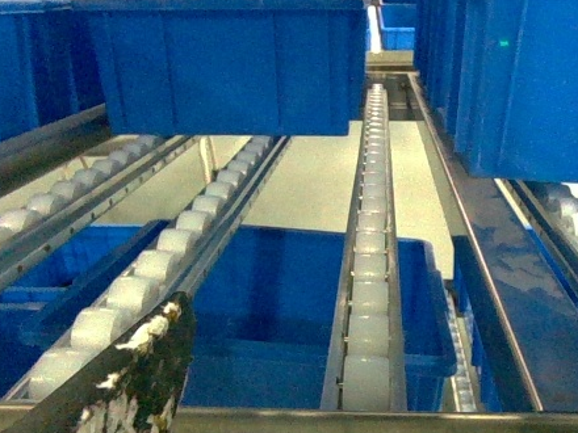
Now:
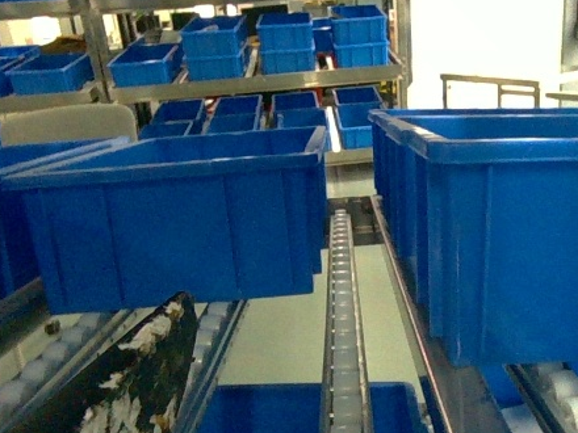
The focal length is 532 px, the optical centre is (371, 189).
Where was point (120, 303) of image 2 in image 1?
[173, 129]
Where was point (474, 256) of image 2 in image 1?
[503, 72]
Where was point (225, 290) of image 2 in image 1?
[268, 126]
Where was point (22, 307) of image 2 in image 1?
[87, 124]
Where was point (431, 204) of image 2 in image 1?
[469, 23]
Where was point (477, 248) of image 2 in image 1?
[507, 64]
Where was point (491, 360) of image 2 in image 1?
[508, 173]
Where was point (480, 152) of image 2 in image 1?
out of view
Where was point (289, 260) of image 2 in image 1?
[329, 102]
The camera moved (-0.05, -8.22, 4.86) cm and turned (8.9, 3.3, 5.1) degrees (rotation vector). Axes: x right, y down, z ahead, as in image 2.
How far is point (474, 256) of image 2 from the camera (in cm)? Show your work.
Match in image 1: (503, 72)
Lens distortion: small
Without the rotation = (503, 72) rotated by (-8.9, -3.3, -5.1) degrees = (461, 148)
Parallax in y = 148 - 256 = -108 px
Pixels from centre = 148 - 189 = -41 px
Depth = (focal length * move down - pixels from centre * move ahead) / parallax = (532 * (-8.22) - (-41) * 4.86) / (-108) = (-4373.04 - (-199.26)) / (-108) = -4173.78 / (-108) = 38.6 cm
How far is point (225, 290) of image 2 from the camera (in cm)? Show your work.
Match in image 1: (268, 126)
Lens distortion: small
Without the rotation = (268, 126) rotated by (-8.9, -3.3, -5.1) degrees = (235, 219)
Parallax in y = 219 - 290 = -71 px
Pixels from centre = 219 - 189 = 30 px
Depth = (focal length * move down - pixels from centre * move ahead) / parallax = (532 * (-8.22) - 30 * 4.86) / (-71) = (-4373.04 - 145.8) / (-71) = -4518.84 / (-71) = 63.6 cm
